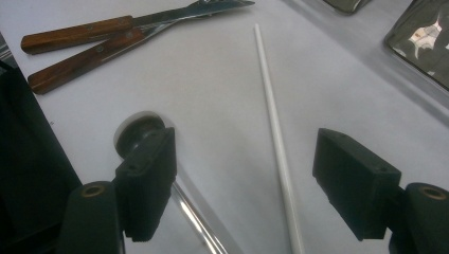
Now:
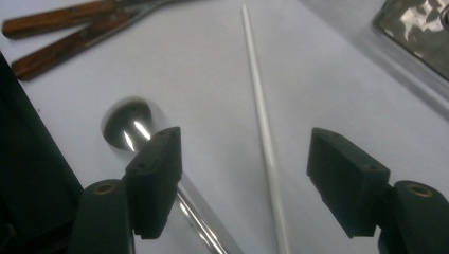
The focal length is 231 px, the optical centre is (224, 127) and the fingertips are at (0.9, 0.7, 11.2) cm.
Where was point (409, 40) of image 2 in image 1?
[420, 60]
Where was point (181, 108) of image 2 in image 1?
[194, 123]
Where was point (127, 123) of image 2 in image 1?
[140, 137]
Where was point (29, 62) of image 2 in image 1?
[45, 76]
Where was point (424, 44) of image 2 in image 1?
[435, 64]
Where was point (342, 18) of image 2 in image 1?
[353, 38]
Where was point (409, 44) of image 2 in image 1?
[421, 64]
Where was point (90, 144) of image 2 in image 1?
[101, 158]
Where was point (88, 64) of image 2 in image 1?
[103, 78]
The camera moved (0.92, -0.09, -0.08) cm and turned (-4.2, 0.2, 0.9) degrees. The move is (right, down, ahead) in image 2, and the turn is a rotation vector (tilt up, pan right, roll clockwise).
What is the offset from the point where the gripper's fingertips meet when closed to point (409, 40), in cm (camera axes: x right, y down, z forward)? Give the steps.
In image 1: (420, 60)
Lens distortion: small, but the point shifts too little to triangulate reliably
Depth by eye ≈ 16.2 cm
Right of the camera = (x − centre x) × depth / focal length = (409 − 224) × 16.2 / 231 = 13.0 cm
Down from the camera = (y − centre y) × depth / focal length = (40 − 127) × 16.2 / 231 = -6.1 cm
Offset = (right, down, depth) − fingertips = (13.0, -6.1, 16.2) − (0.9, 0.7, 11.2) = (12.1, -6.8, 5.0) cm
Between the fingers? no
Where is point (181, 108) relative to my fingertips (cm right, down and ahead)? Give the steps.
In image 1: (194, 123)
Lens distortion: small
Corrected for the turn = (194, 123) rotated by (4.2, -0.2, -0.9) degrees = (193, 106)
Shift in x = 193 − 181 = 12 px
Pixels from centre = 193 − 224 = -31 px
Depth = (focal length × move right − pixels from centre × move ahead) / shift = (231 × 0.92 − (-31) × (-0.08)) / 12 = (212.52 − 2.48) / 12 = 210.04 / 12 = 17.5 cm
Right of the camera = (x − centre x) × depth / focal length = (181 − 224) × 17.5 / 231 = -3.3 cm
Down from the camera = (y − centre y) × depth / focal length = (108 − 127) × 17.5 / 231 = -1.4 cm
Offset = (right, down, depth) − fingertips = (-3.3, -1.4, 17.5) − (0.9, 0.7, 11.2) = (-4.2, -2.1, 6.3) cm
Between the fingers? no
